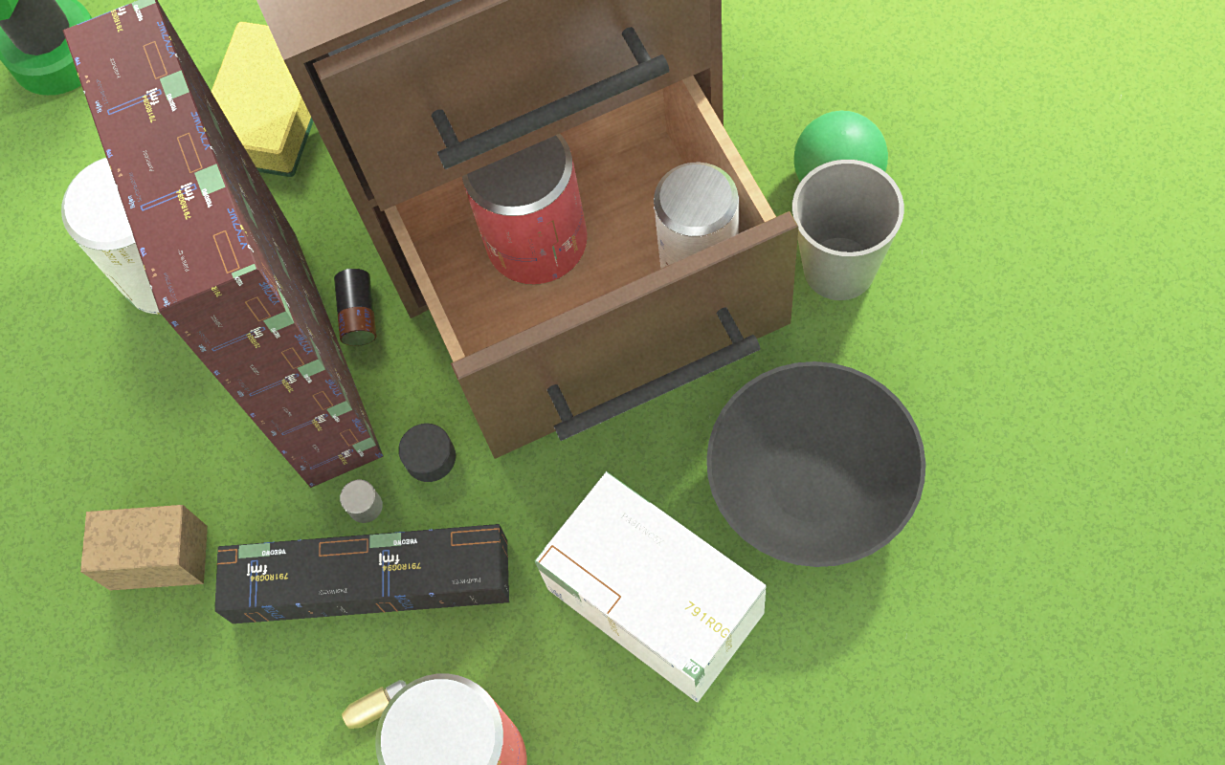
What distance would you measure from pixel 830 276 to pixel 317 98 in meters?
0.38

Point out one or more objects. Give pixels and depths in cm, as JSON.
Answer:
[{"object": "bowl", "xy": [815, 464], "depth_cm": 98.5}, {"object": "battery", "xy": [355, 307], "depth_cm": 103.4}]

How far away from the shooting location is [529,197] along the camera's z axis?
0.95m

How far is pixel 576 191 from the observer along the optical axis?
0.98 metres

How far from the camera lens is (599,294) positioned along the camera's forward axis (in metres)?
1.04

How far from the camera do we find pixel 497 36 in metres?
0.80

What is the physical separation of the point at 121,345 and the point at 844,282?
1.724ft

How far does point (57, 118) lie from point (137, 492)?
33.1cm

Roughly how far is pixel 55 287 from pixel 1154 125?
0.82 m

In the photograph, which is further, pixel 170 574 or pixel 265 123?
pixel 265 123

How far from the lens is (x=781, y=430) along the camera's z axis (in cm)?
99.2

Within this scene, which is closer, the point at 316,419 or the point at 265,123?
the point at 316,419

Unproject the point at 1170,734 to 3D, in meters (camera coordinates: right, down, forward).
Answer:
(0.347, 0.219, 0.903)

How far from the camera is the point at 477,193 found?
0.95 metres

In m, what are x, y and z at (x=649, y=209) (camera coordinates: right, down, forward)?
(0.027, -0.126, 1.061)

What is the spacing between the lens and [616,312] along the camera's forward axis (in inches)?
34.69

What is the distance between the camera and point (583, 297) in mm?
1038

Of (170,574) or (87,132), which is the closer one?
(170,574)
